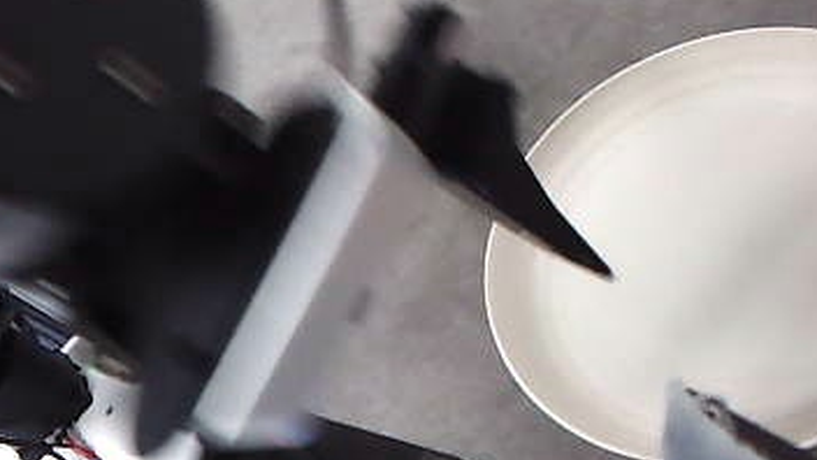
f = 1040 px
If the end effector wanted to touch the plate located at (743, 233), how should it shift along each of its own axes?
right 0.174 meters, down 0.097 meters and forward 0.290 meters
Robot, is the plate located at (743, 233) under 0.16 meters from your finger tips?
no
